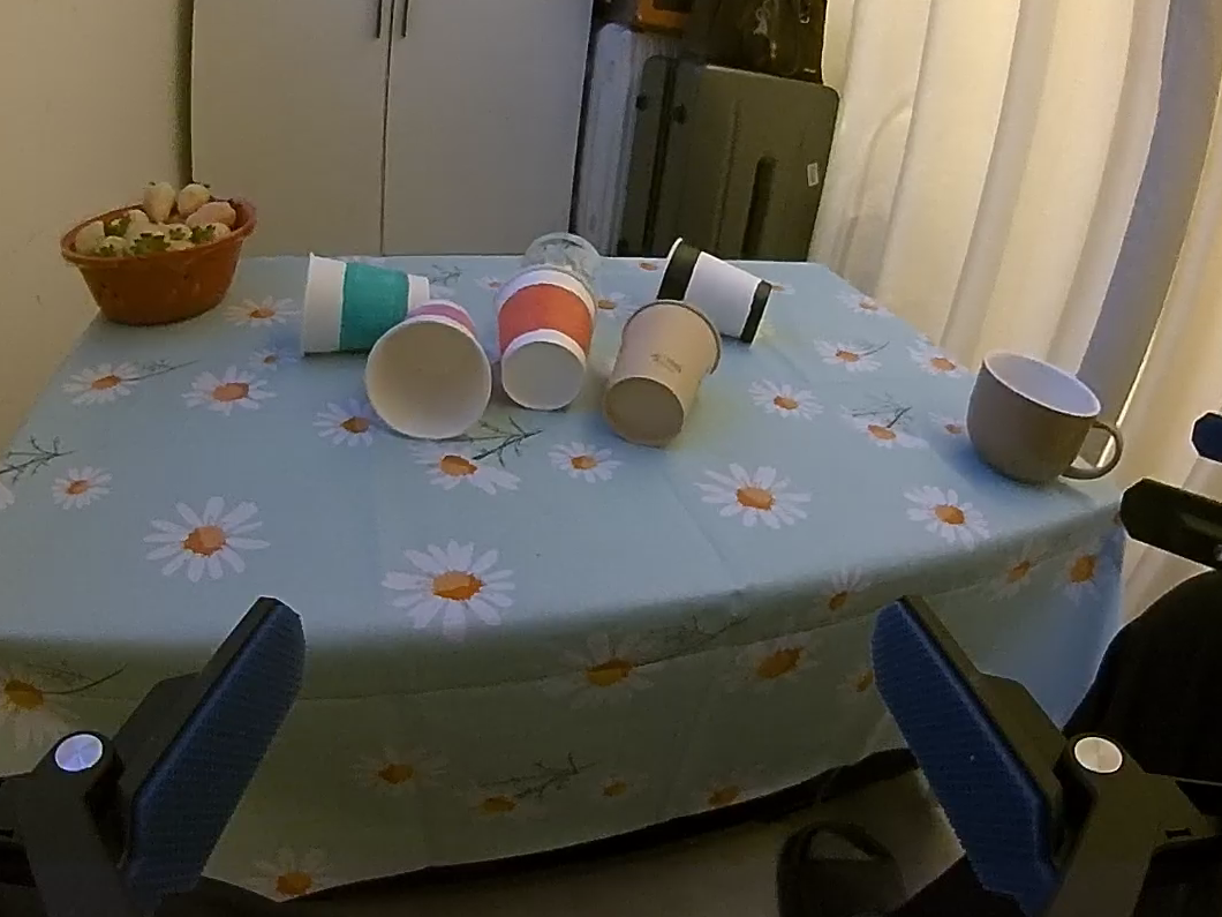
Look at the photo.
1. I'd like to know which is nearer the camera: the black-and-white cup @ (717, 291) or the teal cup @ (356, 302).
The teal cup
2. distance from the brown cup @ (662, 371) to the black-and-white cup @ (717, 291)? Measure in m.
Roughly 0.185 m
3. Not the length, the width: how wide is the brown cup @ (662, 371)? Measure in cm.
Roughly 5.7 cm
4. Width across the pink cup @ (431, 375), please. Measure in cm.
Roughly 7.6 cm
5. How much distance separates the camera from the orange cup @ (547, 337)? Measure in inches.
Roughly 17.4 in
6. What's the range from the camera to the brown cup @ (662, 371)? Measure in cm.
Roughly 42.5 cm
